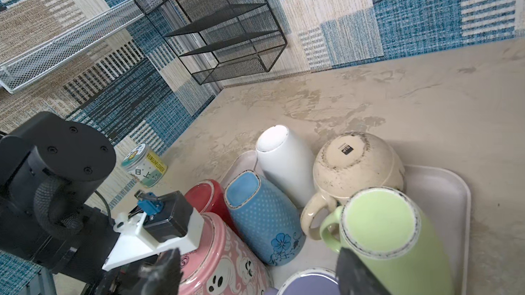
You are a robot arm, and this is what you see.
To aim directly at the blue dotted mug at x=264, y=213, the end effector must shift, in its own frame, down.
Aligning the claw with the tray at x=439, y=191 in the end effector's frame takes 8 inches right and 4 inches down.
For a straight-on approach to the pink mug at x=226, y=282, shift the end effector 1 inch to the left and 6 inches down.
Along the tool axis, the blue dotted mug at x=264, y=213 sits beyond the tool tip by 6 inches.
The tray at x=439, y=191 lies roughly 11 inches from the fingertips.
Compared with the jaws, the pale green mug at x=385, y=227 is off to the right.
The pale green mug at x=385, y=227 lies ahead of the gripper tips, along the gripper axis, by 3 inches.
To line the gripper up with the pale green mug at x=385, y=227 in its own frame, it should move 4 inches right and 2 inches down.
